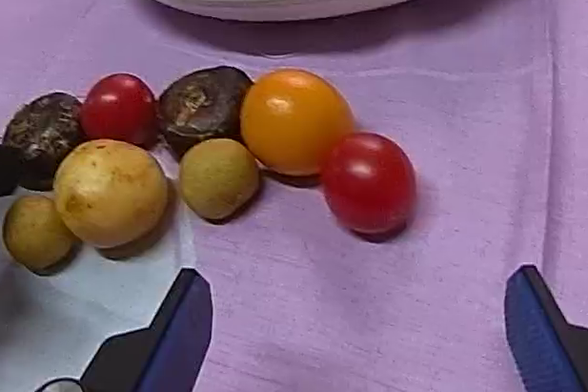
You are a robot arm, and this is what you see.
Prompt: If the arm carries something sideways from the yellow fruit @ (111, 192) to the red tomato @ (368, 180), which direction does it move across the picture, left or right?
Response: Right.

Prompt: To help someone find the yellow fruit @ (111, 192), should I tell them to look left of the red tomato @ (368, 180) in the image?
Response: Yes.

